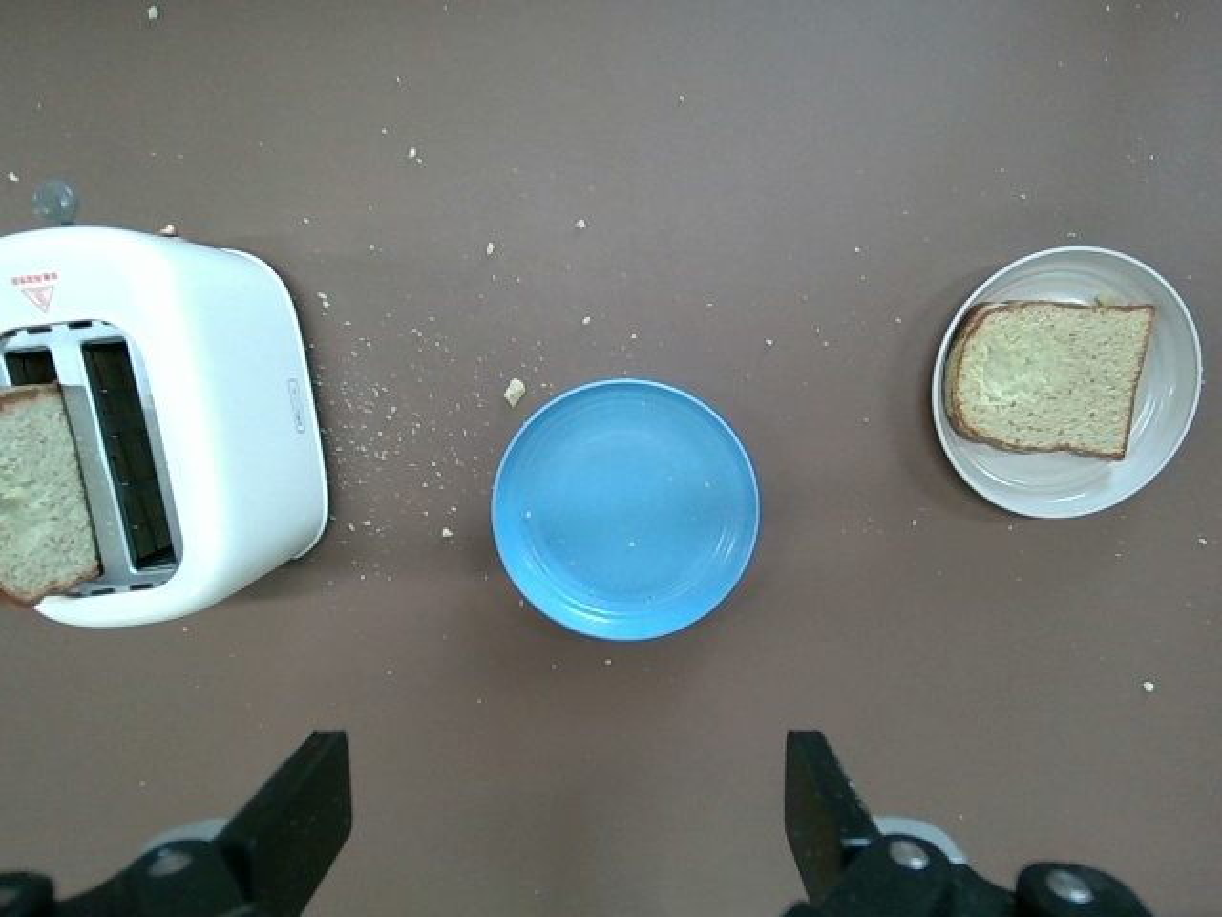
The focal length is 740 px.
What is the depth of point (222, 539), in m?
0.416
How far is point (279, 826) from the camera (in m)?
0.118
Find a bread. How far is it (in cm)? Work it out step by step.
Position in the image: (1041, 373)
Edges: (948, 365), (1136, 383)
Apparent span = √((1136 − 948)² + (383 − 365)²) = 189 px
Actual span ≈ 14.0 cm
Depth = focal length × actual span / apparent span = 740 × 14.0 / 189 = 54.8 cm
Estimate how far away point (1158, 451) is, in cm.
54.9
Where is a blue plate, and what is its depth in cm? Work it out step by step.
Position in the image: (625, 495)
Edges: (493, 510), (758, 510)
Apparent span = 758 − 493 = 265 px
Actual span ≈ 19.8 cm
Depth = focal length × actual span / apparent span = 740 × 19.8 / 265 = 55.3 cm
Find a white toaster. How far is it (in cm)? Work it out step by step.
Position in the image: (167, 339)
Edges: (130, 232), (194, 612)
Apparent span = √((194 − 130)² + (612 − 232)²) = 385 px
Actual span ≈ 21.2 cm
Depth = focal length × actual span / apparent span = 740 × 21.2 / 385 = 40.7 cm
